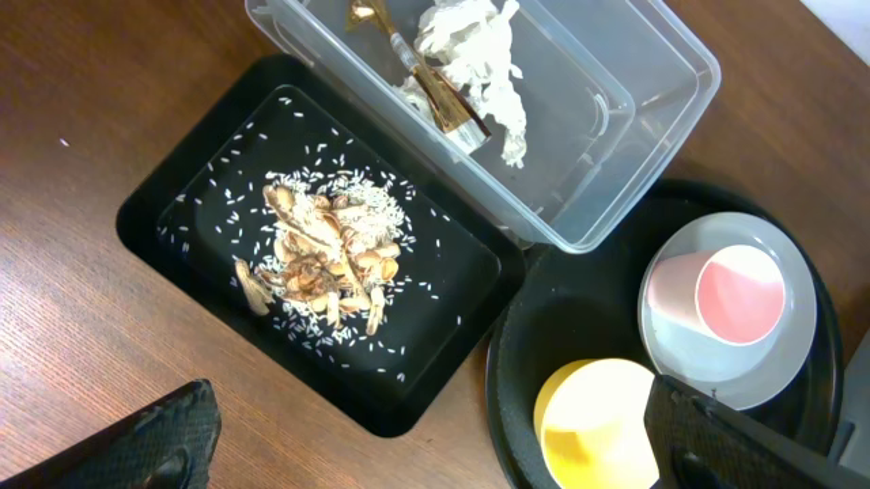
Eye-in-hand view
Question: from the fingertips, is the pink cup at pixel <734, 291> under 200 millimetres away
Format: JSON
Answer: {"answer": false}

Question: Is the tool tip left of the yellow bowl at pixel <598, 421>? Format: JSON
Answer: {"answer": true}

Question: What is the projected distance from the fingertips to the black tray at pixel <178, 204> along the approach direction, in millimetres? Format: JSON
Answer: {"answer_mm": 259}

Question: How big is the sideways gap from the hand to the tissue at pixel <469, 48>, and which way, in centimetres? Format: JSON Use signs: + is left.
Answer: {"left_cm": -2.7}

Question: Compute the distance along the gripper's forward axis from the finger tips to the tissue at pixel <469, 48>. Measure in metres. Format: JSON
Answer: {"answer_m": 0.325}

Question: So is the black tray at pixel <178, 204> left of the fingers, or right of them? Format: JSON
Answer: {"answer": "left"}

